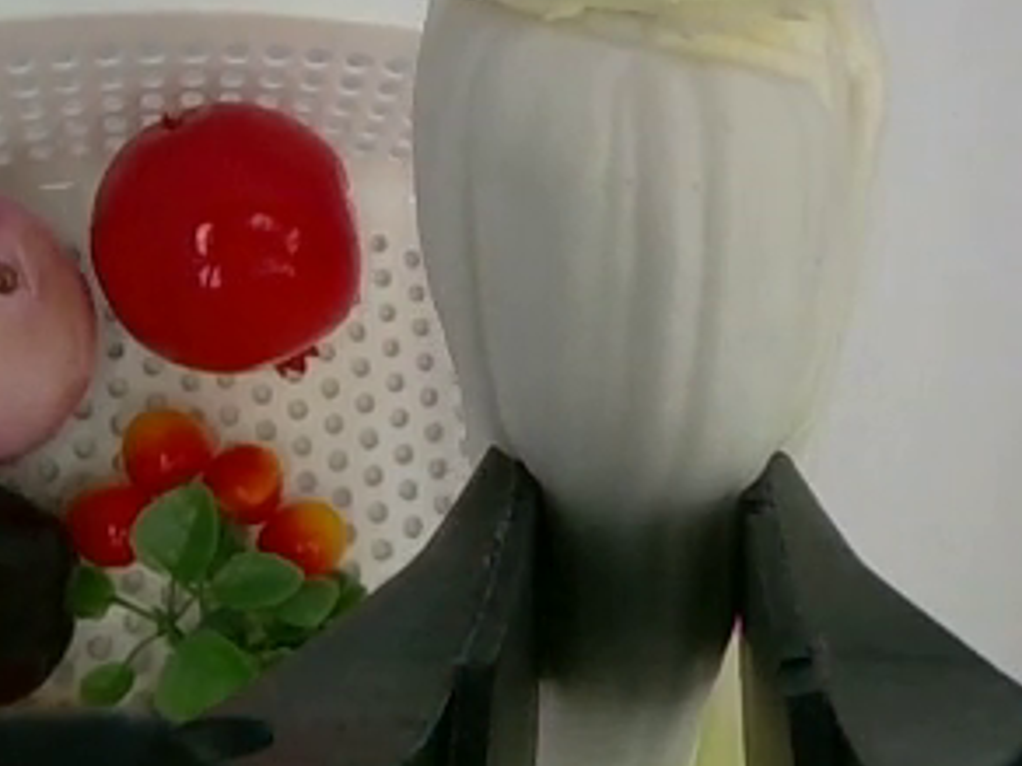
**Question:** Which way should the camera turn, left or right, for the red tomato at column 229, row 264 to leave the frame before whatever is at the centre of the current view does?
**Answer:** Right.

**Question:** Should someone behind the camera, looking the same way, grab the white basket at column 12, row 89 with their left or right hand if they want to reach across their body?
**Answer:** Right.

